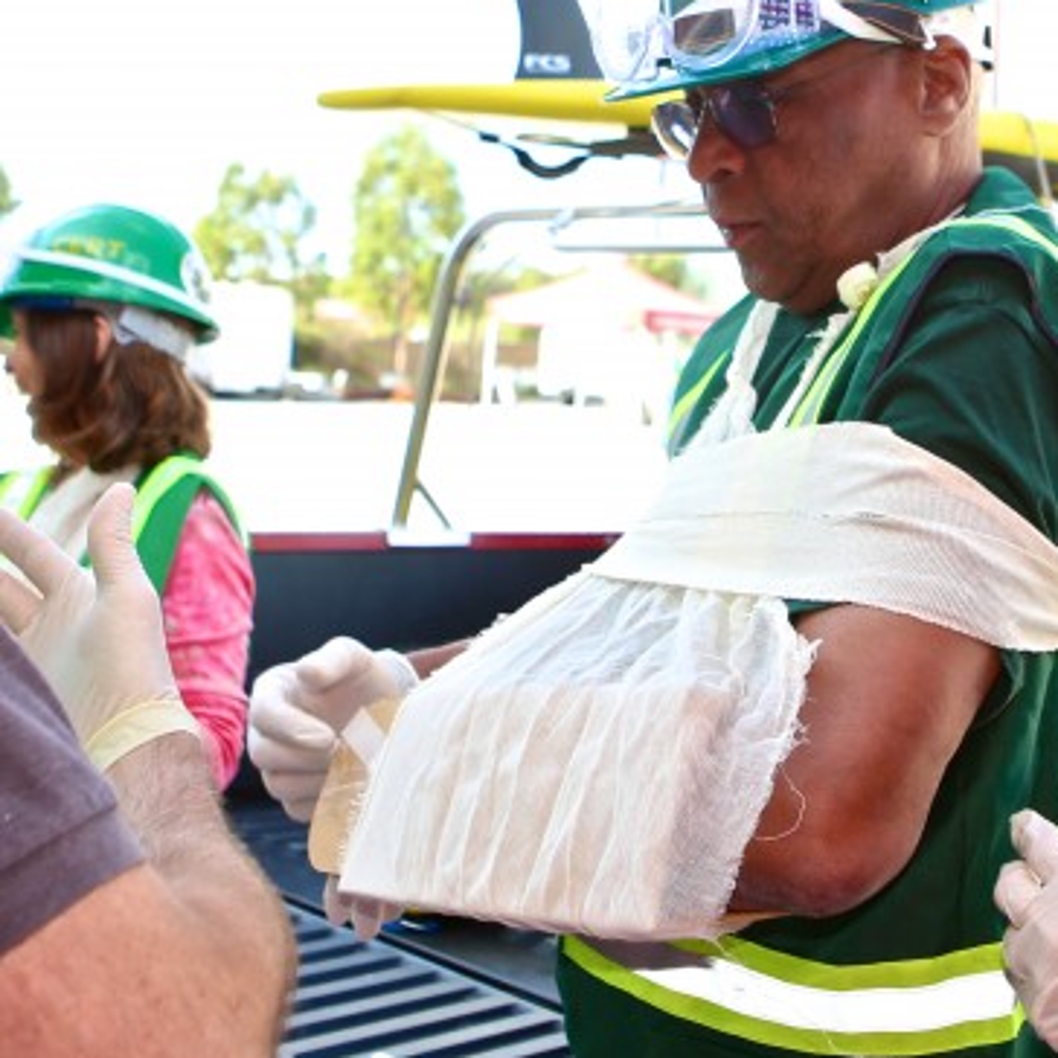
camera depth of the yellow surfboard @ (x=1044, y=161): 10.5 ft
the white latex glove @ (x=85, y=620) depth: 4.1 ft
